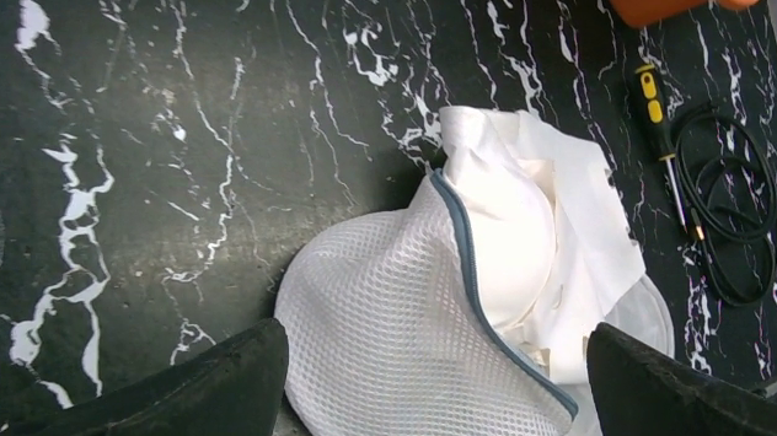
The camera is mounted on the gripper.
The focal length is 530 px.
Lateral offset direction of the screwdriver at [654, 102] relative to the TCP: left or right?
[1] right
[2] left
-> 1
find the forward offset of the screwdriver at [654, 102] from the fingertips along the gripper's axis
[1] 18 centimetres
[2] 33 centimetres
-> 2
